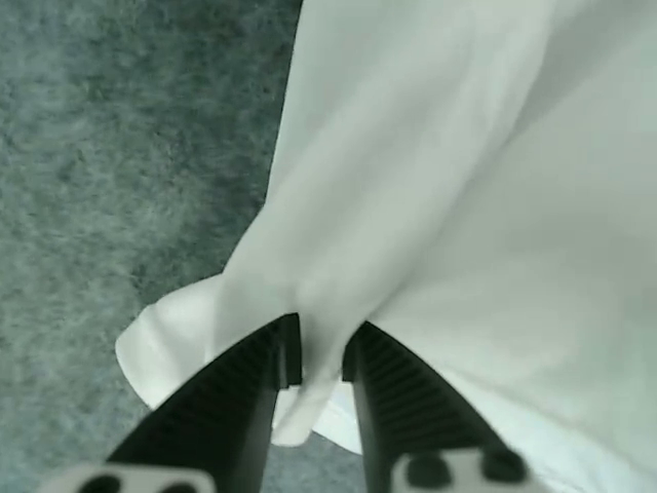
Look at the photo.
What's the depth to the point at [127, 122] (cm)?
13.9 cm
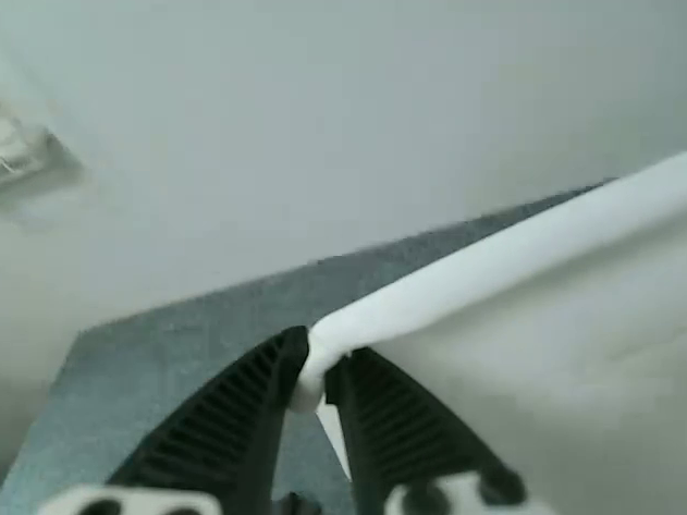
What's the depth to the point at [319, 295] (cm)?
57.7 cm
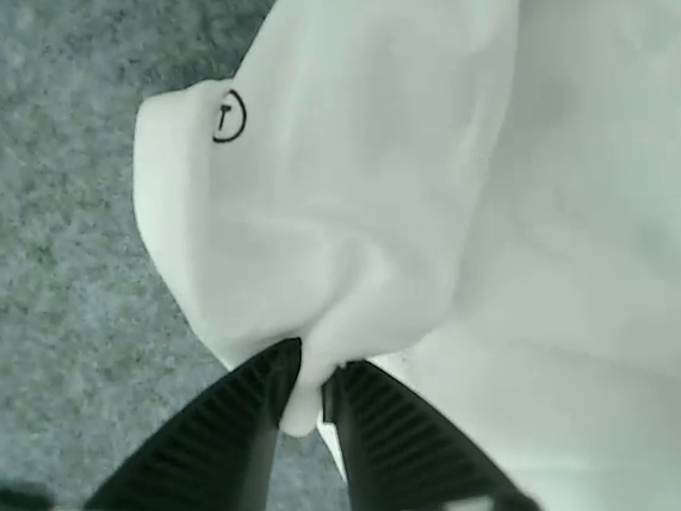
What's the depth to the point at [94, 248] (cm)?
14.5 cm
